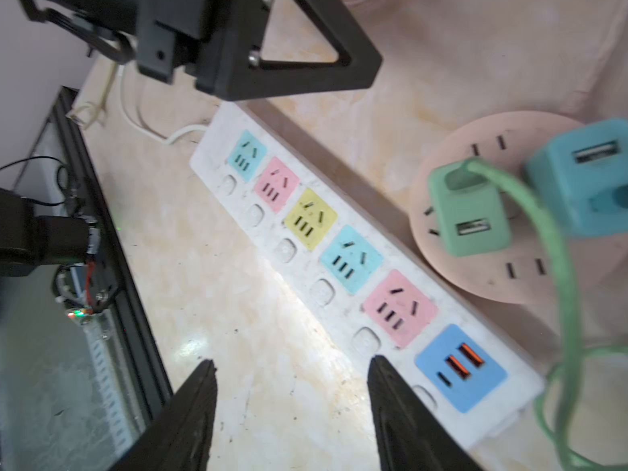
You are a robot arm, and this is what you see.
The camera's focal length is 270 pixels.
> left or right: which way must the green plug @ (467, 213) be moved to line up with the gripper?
Left
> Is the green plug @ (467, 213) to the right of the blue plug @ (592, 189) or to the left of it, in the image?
Left
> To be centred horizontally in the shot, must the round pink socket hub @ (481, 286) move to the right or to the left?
Left
